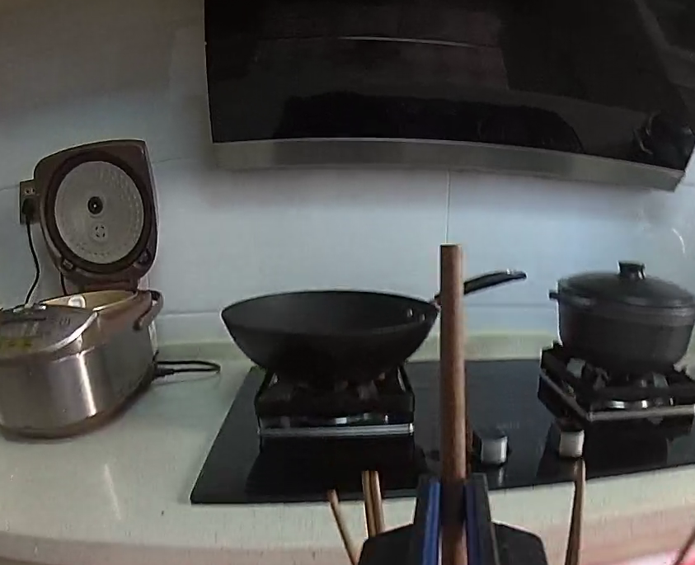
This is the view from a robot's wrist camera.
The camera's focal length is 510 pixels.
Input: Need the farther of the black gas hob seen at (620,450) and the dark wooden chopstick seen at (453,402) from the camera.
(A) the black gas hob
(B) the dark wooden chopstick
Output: A
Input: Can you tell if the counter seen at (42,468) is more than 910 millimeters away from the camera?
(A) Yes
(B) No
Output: B
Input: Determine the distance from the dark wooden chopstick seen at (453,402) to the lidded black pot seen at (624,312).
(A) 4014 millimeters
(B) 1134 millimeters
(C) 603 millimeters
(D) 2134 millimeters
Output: C
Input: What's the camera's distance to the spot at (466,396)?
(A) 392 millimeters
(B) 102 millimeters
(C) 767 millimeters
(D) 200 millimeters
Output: C
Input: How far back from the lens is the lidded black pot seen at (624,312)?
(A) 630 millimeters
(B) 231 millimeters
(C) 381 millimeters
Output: A
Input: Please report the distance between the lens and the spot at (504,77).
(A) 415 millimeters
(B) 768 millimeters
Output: B
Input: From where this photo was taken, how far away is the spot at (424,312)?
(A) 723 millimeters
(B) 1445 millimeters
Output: A
